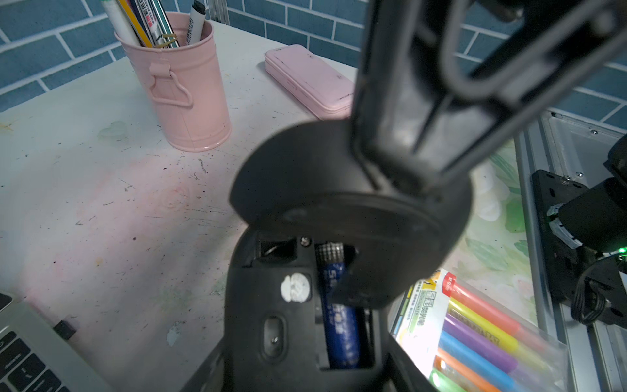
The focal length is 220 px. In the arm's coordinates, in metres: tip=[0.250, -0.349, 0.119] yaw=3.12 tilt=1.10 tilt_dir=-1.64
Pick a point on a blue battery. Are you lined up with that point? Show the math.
Blue battery: at (349, 342)
Going straight down, the gripper lands at: (294, 356)
Error right in the image ≈ 0.010 m
Error up in the image ≈ -0.007 m, ignoring height (the point only appears above the landing spot because of the viewpoint)
Image right, in the arm's axes = (cos(yaw), sin(yaw)) = (cos(3.12), sin(3.12)) = (-1.000, 0.022)
Image up, in the arm's axes = (-sin(yaw), cos(yaw)) = (-0.022, -1.000)
Move = error right · image right + error up · image up = 0.010 · (-1.000, 0.022) + (-0.007) · (-0.022, -1.000) = (-0.010, 0.007) m
New position = tip + move = (0.250, -0.349) + (-0.010, 0.007) = (0.240, -0.342) m
Length of the move = √((-0.010)² + 0.007²) = 0.012 m
Lined up (within 0.02 m)? 0.012 < 0.02, so yes
